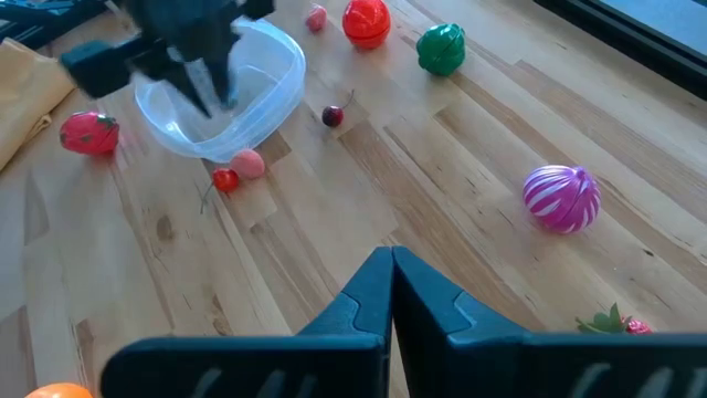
Is the red round fruit @ (365, 21) further back in the scene than the point at (444, 227)?
Yes

Which is further off, the point at (59, 352) or the point at (76, 189)? Reply in plain English.
When the point at (59, 352) and the point at (76, 189) are compared by camera distance, the farther is the point at (76, 189).

What's the spatial distance between the red round fruit @ (365, 21) and the small dark cherry @ (333, 115)? Roughly is fine. Reply in plain English.
As the crow flies, the red round fruit @ (365, 21) to the small dark cherry @ (333, 115) is 5 in.

I need to know: is the small dark cherry @ (333, 115) over 9 in from the camera?
Yes

Estimate depth: the point at (442, 208). Roughly is fine. Reply in plain English.
As far as I can tell, the point at (442, 208) is 13 in from the camera.

What's the z-distance of the point at (655, 216) from the camera? Roughly is fine. Reply in plain English.
Measured from the camera, the point at (655, 216) is 11 in away.

For the point at (11, 30) and the point at (105, 49), whose distance to the camera is larger? Reply in plain English.
When the point at (11, 30) and the point at (105, 49) are compared by camera distance, the farther is the point at (11, 30).

